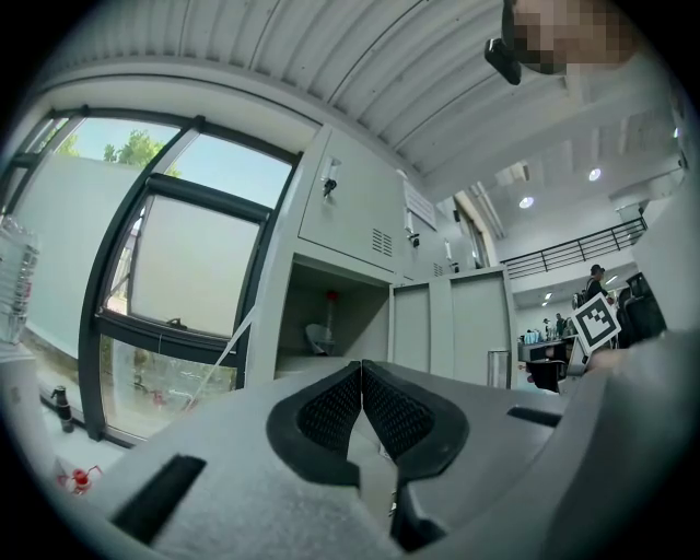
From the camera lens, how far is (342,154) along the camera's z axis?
1.328 feet

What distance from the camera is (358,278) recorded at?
369 mm

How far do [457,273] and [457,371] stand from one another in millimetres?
201

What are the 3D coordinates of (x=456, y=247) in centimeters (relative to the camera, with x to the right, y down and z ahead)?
(51.7, -16.5, 75.3)

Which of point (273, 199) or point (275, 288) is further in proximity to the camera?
point (273, 199)

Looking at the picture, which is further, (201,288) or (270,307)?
(201,288)

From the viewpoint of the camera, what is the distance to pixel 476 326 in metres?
0.280

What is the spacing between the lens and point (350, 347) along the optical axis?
50.8 cm

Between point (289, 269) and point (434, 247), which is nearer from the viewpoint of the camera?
point (289, 269)

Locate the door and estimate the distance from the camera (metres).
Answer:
(448, 325), 0.303 metres

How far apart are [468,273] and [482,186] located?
214.88 inches

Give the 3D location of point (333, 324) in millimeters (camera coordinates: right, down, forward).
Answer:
(-80, 165, 604)

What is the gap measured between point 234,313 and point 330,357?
69.9cm

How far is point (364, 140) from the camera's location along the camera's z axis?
3.689 ft

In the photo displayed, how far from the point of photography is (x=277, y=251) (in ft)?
0.845

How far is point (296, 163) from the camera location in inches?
43.53

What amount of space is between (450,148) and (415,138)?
14.42 inches

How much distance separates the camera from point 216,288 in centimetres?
78.7
